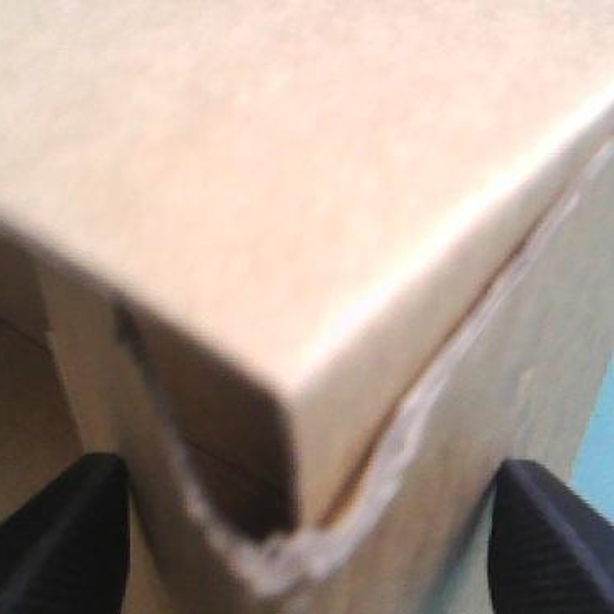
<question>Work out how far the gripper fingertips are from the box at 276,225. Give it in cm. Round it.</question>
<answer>The box at 276,225 lies roughly 6 centimeters from the fingertips.</answer>
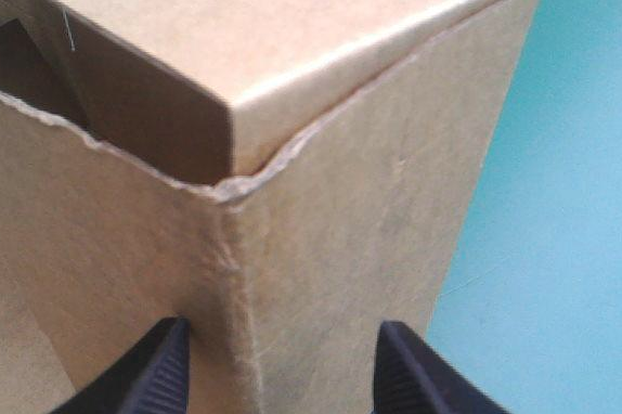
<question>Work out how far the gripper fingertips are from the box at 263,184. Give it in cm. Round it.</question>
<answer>The box at 263,184 lies roughly 5 centimeters from the fingertips.</answer>
